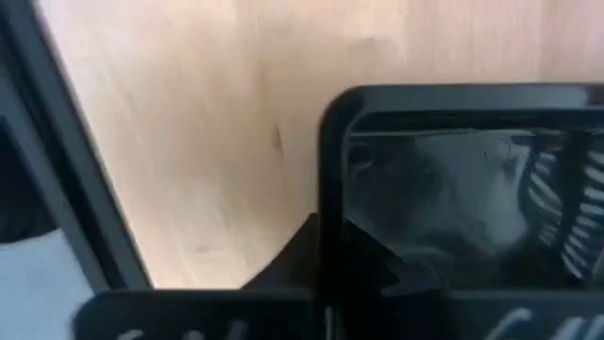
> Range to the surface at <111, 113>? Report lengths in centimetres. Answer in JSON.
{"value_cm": 9.0}
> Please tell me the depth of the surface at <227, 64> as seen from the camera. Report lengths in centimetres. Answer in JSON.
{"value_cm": 8.8}
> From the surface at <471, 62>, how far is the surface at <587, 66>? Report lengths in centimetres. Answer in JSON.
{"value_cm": 4.4}
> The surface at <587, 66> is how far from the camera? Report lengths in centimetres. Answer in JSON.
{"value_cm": 10.4}
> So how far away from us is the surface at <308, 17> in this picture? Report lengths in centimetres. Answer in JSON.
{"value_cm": 8.7}
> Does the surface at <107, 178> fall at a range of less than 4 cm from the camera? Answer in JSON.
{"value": false}
